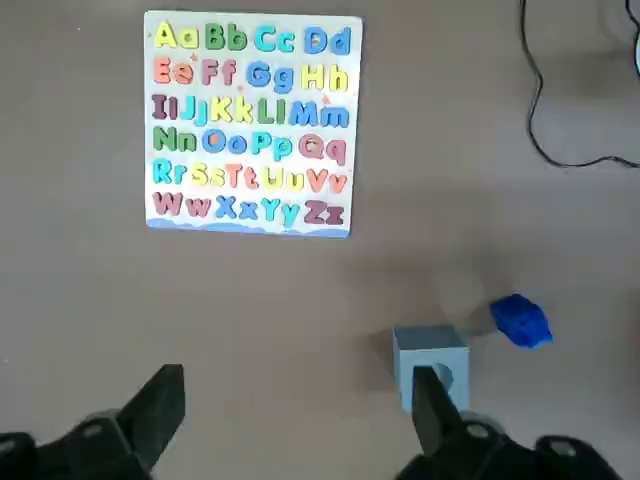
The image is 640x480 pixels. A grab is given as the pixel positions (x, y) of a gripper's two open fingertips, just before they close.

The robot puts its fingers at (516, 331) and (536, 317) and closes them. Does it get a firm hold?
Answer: No

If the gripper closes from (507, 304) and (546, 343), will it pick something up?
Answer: Yes

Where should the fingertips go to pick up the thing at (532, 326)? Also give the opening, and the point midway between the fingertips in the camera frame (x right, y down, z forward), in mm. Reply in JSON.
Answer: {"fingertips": [[509, 346], [541, 302]], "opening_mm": 74, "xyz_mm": [276, 108, 522]}

